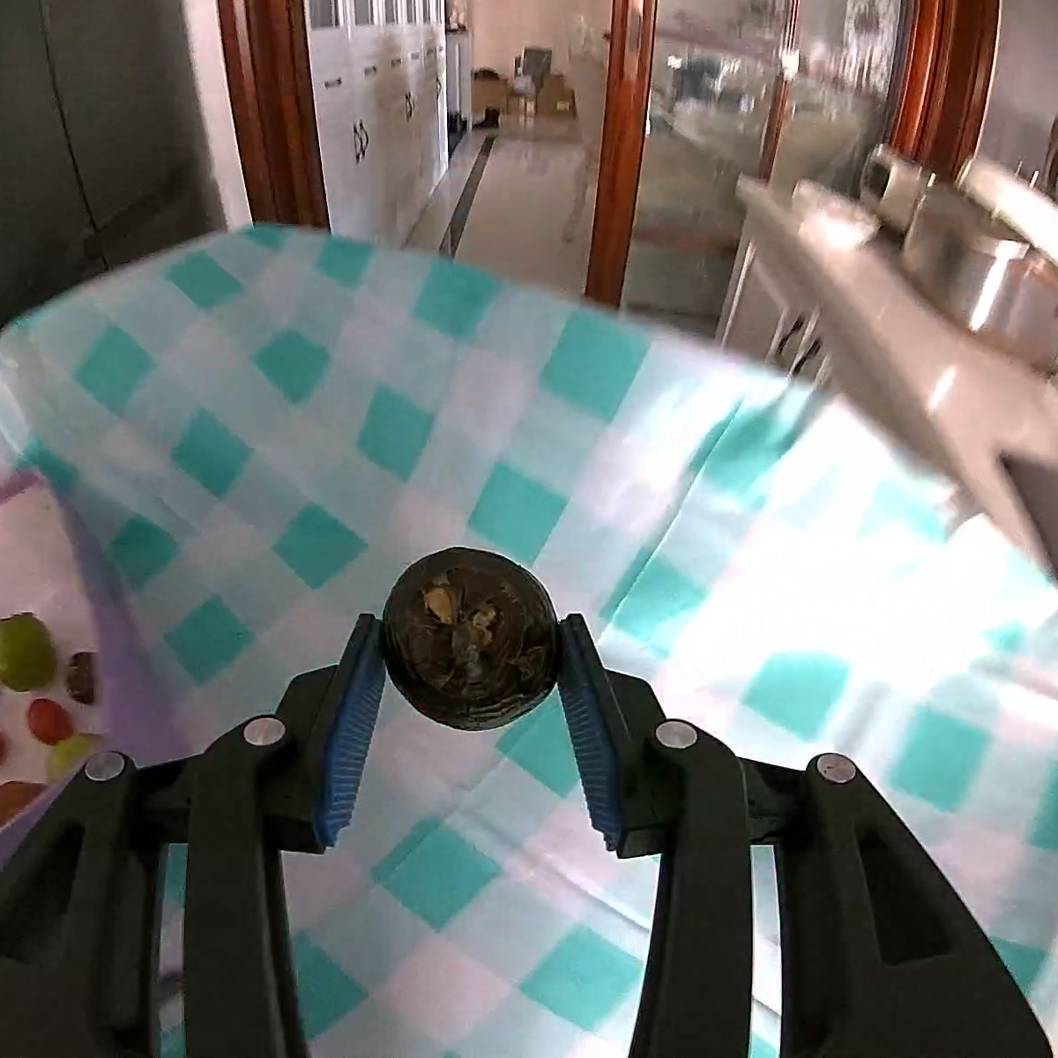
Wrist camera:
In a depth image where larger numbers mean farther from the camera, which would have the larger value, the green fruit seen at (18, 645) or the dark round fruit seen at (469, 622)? The green fruit.
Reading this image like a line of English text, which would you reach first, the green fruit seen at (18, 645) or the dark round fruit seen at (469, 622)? The green fruit.
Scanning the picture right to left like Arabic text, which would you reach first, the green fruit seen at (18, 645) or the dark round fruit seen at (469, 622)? The dark round fruit.
